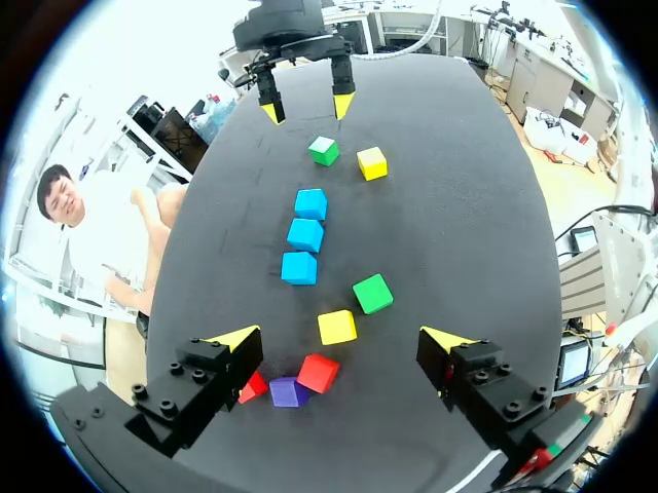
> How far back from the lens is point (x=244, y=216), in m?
About 0.312 meters.
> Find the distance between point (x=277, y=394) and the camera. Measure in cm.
Around 18.4 centimeters.
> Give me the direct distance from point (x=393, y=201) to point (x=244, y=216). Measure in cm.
Around 22.2 centimeters, point to point.
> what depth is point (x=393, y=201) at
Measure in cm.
Point (x=393, y=201) sits about 26.3 centimeters away.
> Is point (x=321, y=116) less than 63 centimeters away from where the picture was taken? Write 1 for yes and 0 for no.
1
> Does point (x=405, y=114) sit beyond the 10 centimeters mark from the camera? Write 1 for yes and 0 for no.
1
